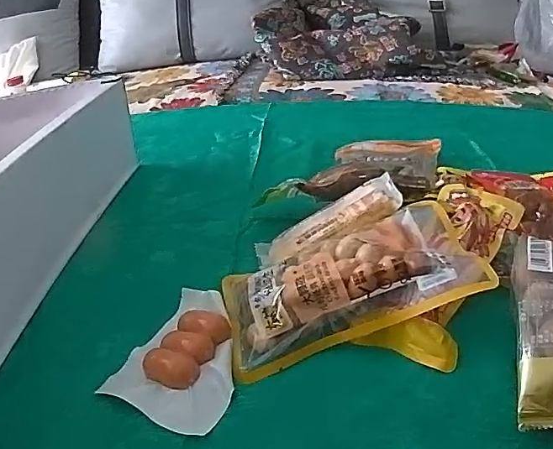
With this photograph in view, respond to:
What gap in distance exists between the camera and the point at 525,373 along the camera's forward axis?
208mm

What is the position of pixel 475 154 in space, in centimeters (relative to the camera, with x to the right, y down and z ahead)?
(20.5, -7.9, 50.6)

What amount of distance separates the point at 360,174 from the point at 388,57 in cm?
77.3

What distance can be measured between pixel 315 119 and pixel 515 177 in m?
0.267

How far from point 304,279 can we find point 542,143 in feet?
1.365

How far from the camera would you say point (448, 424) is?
8.63 inches

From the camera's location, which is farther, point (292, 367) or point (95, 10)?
point (95, 10)

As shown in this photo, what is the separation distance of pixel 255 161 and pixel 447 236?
25.0 cm

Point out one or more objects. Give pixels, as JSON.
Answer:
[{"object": "clear plastic bag", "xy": [550, 23]}]

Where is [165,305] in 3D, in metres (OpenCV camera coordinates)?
(-0.068, 0.049, 0.312)

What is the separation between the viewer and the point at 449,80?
105.8 cm

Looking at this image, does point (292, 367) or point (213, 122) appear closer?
point (292, 367)

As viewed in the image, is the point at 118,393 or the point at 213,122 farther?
the point at 213,122

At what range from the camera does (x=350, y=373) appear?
25.4cm

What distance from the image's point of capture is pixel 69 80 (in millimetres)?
1212

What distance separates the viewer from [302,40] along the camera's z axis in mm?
1101

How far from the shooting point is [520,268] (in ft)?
0.825

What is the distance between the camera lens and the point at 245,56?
4.242 feet
